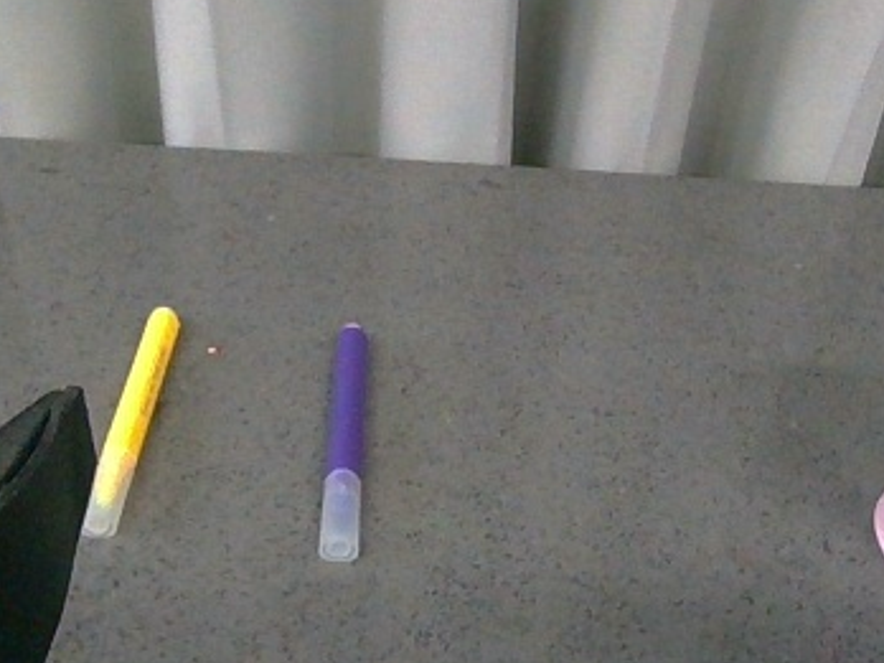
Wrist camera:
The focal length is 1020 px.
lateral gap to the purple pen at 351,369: 0.03 m left
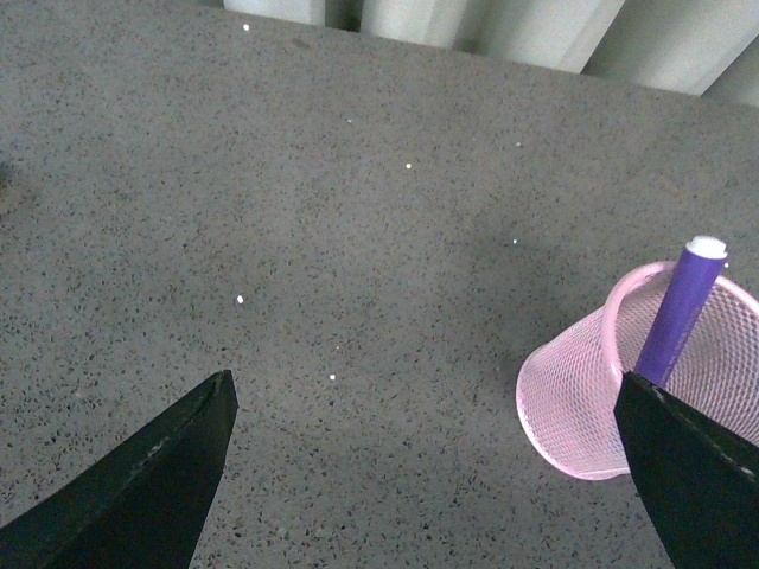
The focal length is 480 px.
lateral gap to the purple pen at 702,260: 0.10 m right
